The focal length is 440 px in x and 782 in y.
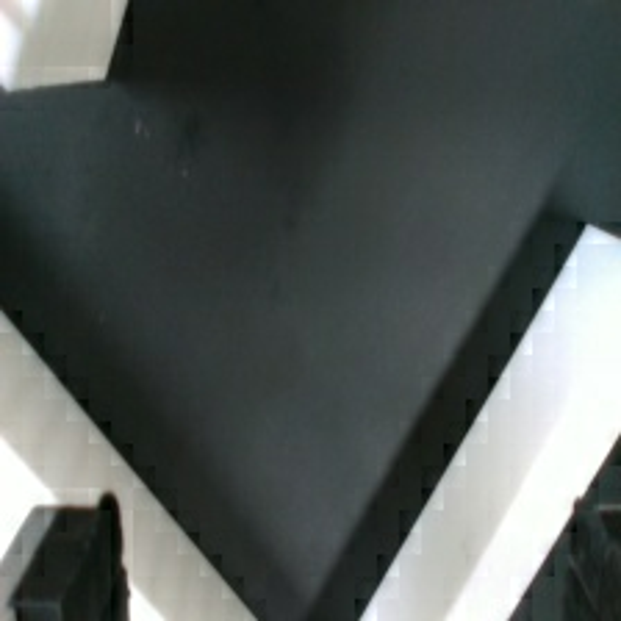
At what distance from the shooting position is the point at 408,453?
0.564ft

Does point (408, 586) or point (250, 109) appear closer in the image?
point (250, 109)

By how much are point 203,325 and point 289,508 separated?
2.04 inches

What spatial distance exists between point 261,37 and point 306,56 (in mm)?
14

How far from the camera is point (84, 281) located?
140mm

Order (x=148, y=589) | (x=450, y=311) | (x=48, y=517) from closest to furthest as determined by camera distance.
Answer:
(x=48, y=517) → (x=148, y=589) → (x=450, y=311)

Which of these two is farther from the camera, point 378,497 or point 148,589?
point 378,497

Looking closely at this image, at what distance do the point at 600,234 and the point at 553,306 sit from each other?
22 millimetres

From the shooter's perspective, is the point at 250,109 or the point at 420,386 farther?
the point at 420,386

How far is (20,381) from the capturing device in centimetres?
13.1

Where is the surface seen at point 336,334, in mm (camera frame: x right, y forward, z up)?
(8, 159, -6)

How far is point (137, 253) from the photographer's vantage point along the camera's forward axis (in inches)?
5.58

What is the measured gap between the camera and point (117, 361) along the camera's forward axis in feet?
0.48

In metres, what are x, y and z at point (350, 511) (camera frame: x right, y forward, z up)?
(0.014, 0.172, -0.045)

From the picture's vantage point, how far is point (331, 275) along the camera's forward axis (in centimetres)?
15.5

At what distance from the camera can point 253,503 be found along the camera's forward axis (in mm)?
164

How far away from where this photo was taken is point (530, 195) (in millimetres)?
163

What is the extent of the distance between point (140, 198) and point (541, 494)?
0.14 metres

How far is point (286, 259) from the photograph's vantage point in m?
0.15

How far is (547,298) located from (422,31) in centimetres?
7.8

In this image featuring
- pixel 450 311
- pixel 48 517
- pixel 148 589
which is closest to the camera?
pixel 48 517

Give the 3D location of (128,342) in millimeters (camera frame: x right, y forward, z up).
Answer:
(-62, 146, -7)
